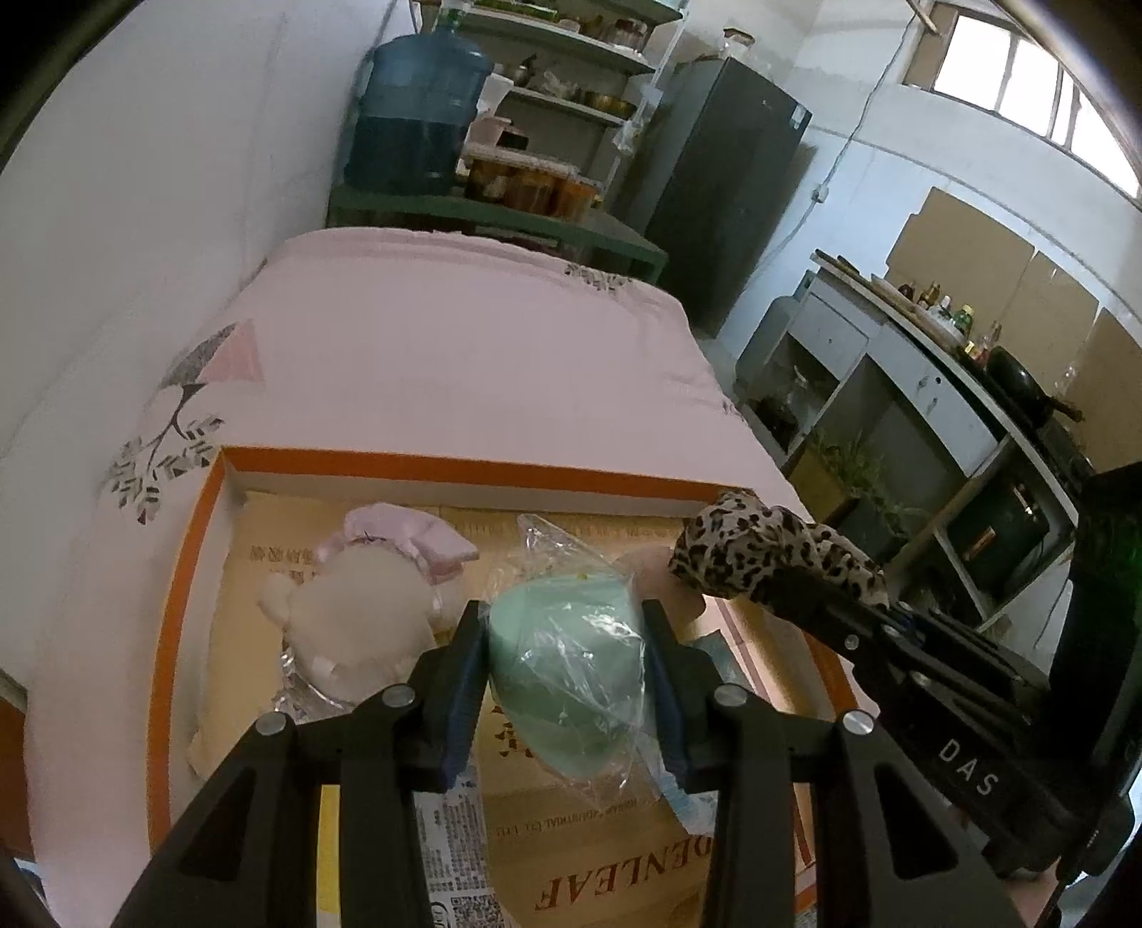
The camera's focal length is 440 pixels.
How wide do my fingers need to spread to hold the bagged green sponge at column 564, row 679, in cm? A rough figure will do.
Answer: 4 cm.
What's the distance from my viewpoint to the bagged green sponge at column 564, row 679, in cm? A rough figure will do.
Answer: 9 cm.
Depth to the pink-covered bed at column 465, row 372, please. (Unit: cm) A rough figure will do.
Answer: 31 cm.
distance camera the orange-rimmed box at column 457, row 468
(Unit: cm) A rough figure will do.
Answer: 20 cm.
